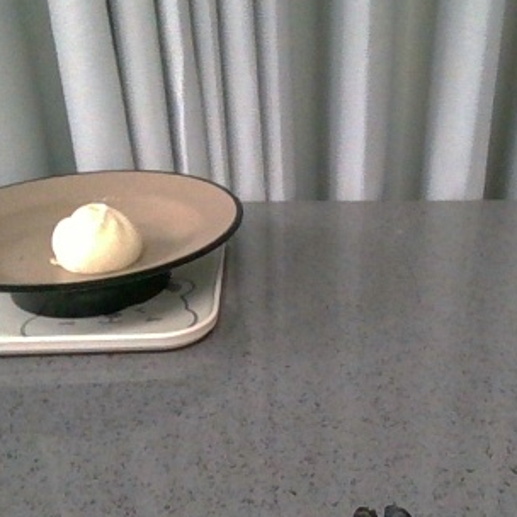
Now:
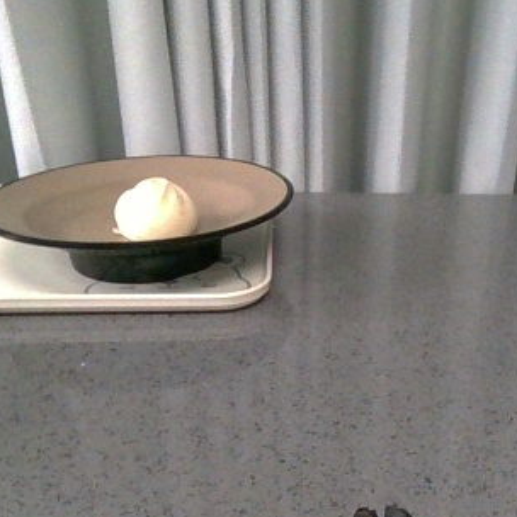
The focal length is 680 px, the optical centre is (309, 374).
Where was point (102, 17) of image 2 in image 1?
[45, 21]
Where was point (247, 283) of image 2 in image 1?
[194, 316]
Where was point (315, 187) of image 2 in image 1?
[275, 196]
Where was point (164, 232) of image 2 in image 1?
[104, 263]
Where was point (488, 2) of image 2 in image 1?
[453, 0]
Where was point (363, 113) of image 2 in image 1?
[324, 117]
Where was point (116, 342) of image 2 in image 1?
[49, 391]
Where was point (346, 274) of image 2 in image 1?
[300, 301]
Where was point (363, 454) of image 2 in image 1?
out of view
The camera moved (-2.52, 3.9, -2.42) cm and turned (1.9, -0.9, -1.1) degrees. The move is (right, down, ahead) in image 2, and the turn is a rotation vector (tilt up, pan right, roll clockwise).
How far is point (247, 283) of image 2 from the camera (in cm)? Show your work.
Same point in image 1: (194, 316)
Lens distortion: small
With the camera's turn undone = (194, 316) rotated by (-1.9, 0.9, 1.1) degrees = (206, 337)
Disparity in y = 337 − 283 = 54 px
Pixels from centre = 337 − 374 = -37 px
Depth = (focal length × move down − pixels from centre × move ahead) / disparity = (680 × 3.9 − (-37) × (-2.42)) / 54 = (2652 − 89.54) / 54 = 2562.46 / 54 = 47.5 cm
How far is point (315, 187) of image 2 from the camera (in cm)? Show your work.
Same point in image 1: (275, 196)
Lens distortion: small
With the camera's turn undone = (275, 196) rotated by (-1.9, 0.9, 1.1) degrees = (289, 219)
Disparity in y = 219 − 187 = 32 px
Pixels from centre = 219 − 374 = -155 px
Depth = (focal length × move down − pixels from centre × move ahead) / disparity = (680 × 3.9 − (-155) × (-2.42)) / 32 = (2652 − 375.1) / 32 = 2276.9 / 32 = 71.2 cm
